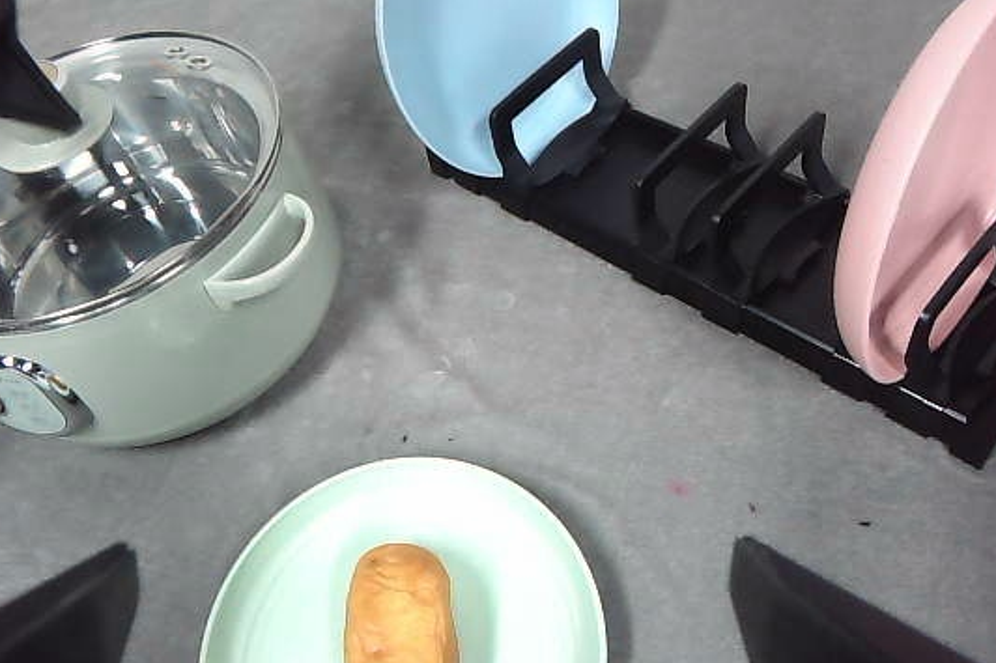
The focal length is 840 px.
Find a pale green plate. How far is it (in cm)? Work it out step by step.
Pixel: (529, 609)
Edge pixels: (202, 636), (606, 636)
Size in pixels = 606 - 202 = 404 px
Real size ≈ 20.0 cm
Distance from the camera = focal length × real size / size in pixels = 840 × 20.0 / 404 = 41.6 cm
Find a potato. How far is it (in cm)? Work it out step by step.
Pixel: (400, 639)
Edge pixels: (344, 648), (454, 636)
Size in pixels = √((454 - 344)² + (648 - 636)²) = 111 px
Real size ≈ 5.0 cm
Distance from the camera = focal length × real size / size in pixels = 840 × 5.0 / 111 = 37.8 cm
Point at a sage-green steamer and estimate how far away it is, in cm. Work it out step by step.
Pixel: (178, 348)
Edge pixels: (60, 135), (195, 430)
Size in pixels = √((195 - 60)² + (430 - 135)²) = 324 px
Real size ≈ 17.8 cm
Distance from the camera = focal length × real size / size in pixels = 840 × 17.8 / 324 = 46.1 cm
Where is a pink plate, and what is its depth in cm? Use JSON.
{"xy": [942, 182], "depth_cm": 44.7}
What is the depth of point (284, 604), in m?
0.446
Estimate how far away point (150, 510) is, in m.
0.507
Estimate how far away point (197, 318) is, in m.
0.448
